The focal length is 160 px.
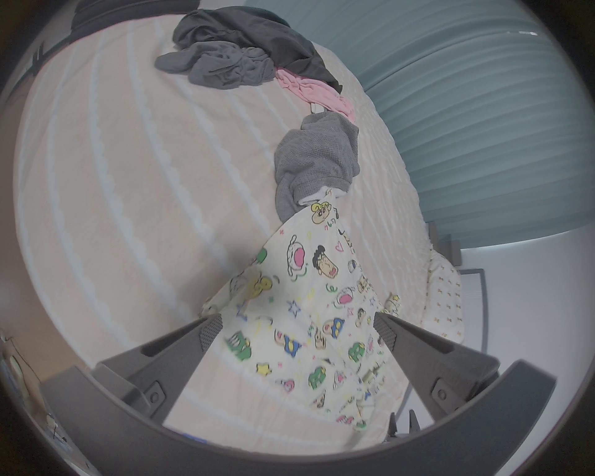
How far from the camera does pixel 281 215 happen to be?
25.0cm

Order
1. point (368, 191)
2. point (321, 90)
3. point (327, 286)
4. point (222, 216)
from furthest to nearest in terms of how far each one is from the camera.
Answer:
point (368, 191)
point (321, 90)
point (327, 286)
point (222, 216)

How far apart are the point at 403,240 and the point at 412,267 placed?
174 millimetres

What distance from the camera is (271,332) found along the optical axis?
187 mm

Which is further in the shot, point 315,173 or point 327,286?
point 327,286

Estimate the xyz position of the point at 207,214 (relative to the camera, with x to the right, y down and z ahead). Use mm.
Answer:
(-113, -30, 187)

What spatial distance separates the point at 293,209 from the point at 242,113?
19.9cm

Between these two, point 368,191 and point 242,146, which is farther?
point 368,191

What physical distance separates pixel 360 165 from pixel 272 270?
1.409 ft

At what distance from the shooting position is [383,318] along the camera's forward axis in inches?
3.23

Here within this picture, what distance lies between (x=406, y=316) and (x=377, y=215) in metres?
0.46

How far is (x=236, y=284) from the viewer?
0.613 feet

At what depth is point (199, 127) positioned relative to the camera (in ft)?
0.61

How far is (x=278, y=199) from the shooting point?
0.25 metres

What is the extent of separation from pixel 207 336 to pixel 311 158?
0.23 metres

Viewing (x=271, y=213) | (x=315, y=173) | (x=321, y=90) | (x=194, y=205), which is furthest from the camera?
(x=321, y=90)

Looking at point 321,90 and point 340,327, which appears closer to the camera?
point 340,327

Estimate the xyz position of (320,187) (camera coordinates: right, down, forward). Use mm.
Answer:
(37, -77, 238)

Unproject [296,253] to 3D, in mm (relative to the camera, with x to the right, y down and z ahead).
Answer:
(-1, 25, 251)

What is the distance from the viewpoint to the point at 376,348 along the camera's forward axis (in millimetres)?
371

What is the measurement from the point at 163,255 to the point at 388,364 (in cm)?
70.0

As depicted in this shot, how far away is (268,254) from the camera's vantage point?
22.4 cm

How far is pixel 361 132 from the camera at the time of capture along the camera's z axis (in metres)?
0.52
